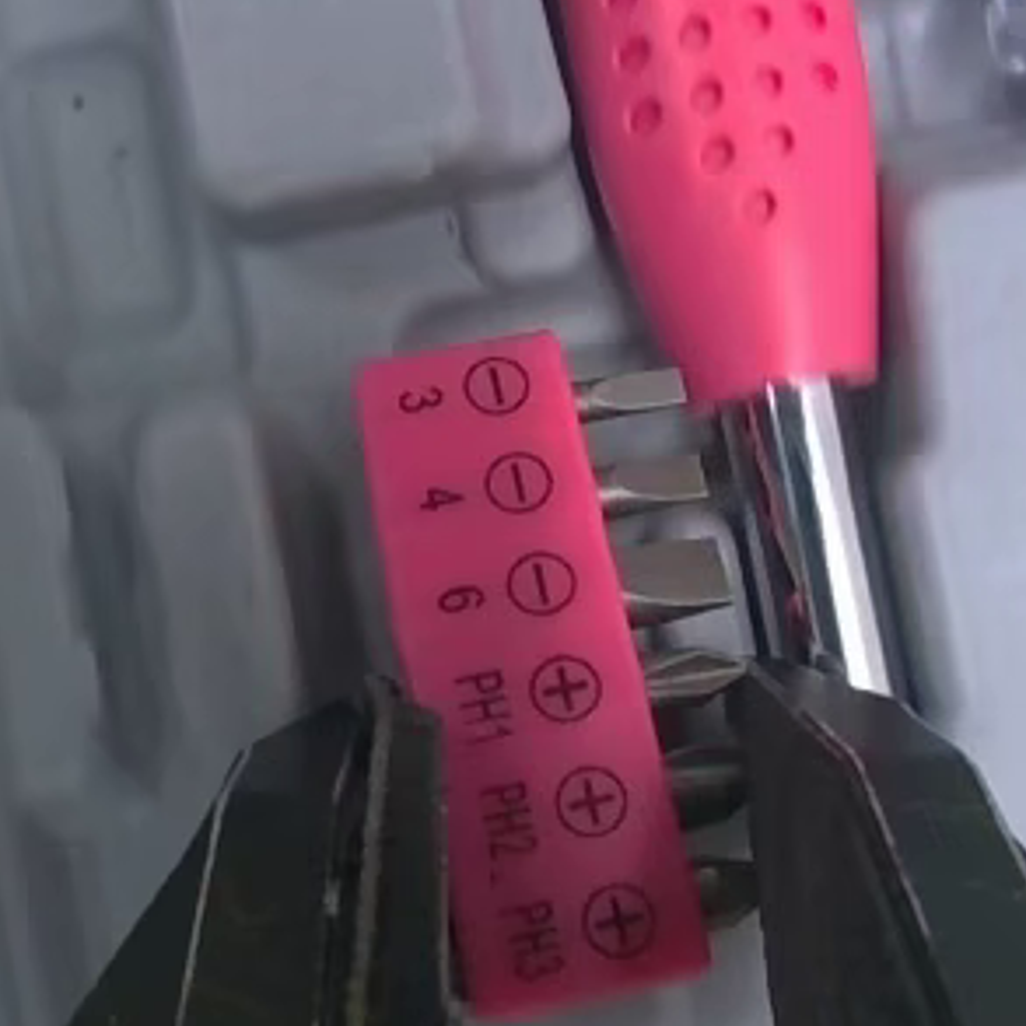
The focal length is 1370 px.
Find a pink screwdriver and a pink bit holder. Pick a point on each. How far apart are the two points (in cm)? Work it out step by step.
Pink screwdriver: pixel (709, 43), depth ≈ 10.0 cm
Pink bit holder: pixel (527, 674), depth ≈ 9.3 cm
Gap in the image plane ≈ 4.8 cm
Depth gap = 10.0 - 9.3 = 0.7 cm
Distance = sqrt(gap in the image plane^2 + depth gap^2) = sqrt(4.8^2 + 0.7^2) = 4.9 cm
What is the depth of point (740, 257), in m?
0.101
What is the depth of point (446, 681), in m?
0.093
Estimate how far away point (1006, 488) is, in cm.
10.2
